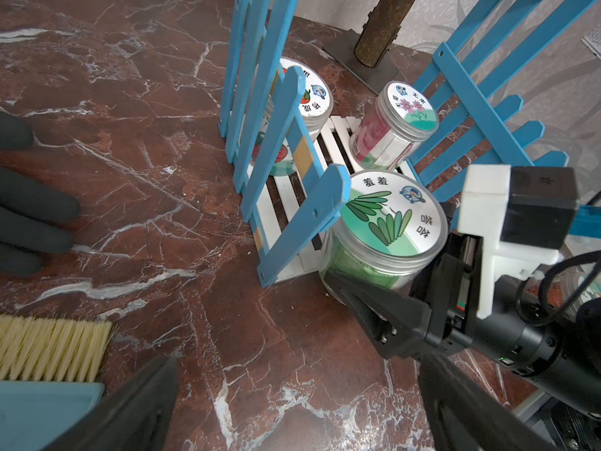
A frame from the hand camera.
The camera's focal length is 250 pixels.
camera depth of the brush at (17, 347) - 171 millimeters.
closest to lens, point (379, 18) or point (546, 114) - Point (379, 18).
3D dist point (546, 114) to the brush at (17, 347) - 943 millimeters.
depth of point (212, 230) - 267 millimeters.
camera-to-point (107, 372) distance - 191 millimeters.
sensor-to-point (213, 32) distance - 406 millimeters.
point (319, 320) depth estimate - 271 millimeters.
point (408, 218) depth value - 188 millimeters.
